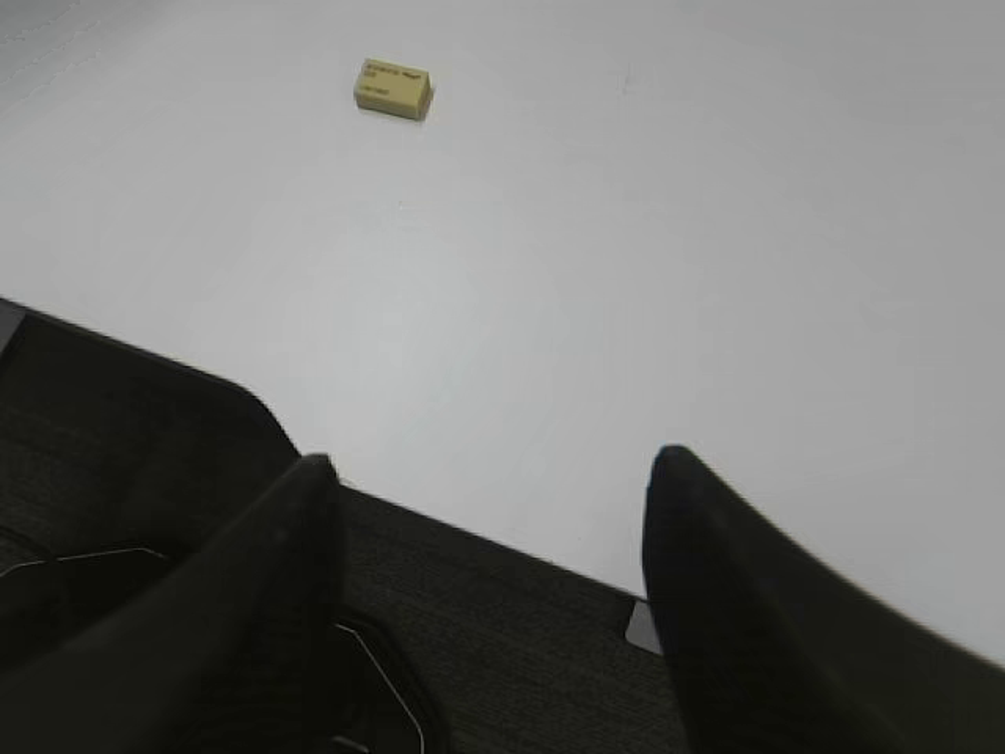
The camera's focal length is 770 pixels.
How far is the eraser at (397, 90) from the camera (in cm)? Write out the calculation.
Actual size ≈ 3.5 cm
Endpoints: (356, 81), (430, 97)
Size in pixels = √((430 − 356)² + (97 − 81)²) = 76 px
Depth = focal length × actual size ÷ size in pixels = 770 × 3.5 ÷ 76 = 35.5 cm
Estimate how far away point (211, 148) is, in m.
0.36
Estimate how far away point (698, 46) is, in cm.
38.5
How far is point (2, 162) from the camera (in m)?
0.36
